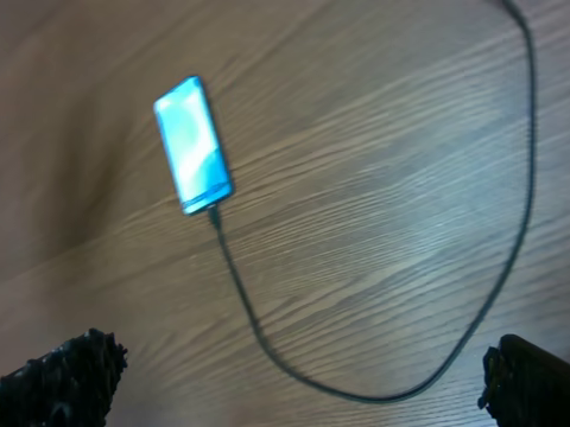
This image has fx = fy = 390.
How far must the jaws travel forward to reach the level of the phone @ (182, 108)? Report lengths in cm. ~41 cm
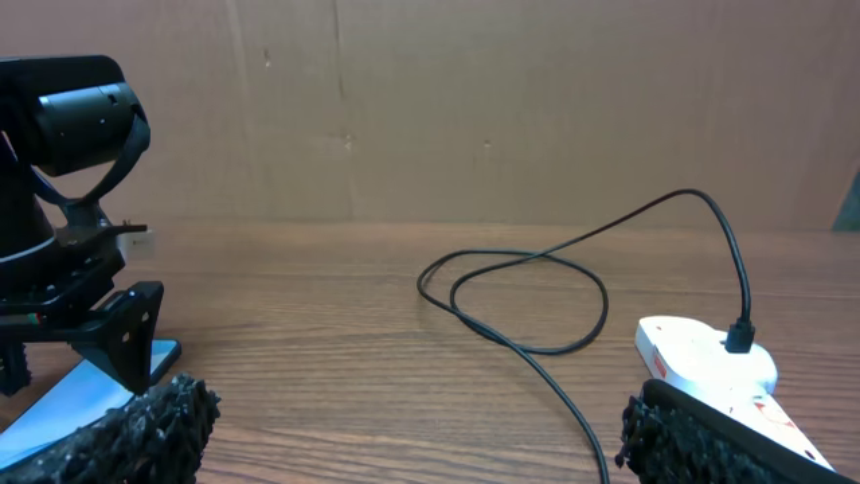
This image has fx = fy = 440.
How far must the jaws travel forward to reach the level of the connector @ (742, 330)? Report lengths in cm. ~16 cm
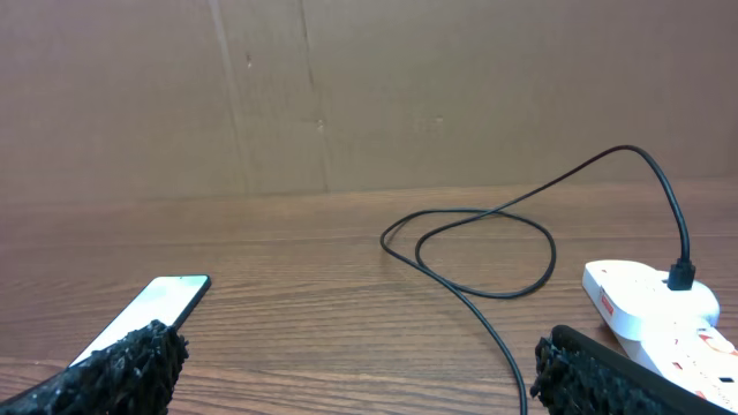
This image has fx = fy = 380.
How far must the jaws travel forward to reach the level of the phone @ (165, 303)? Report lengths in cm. ~25 cm
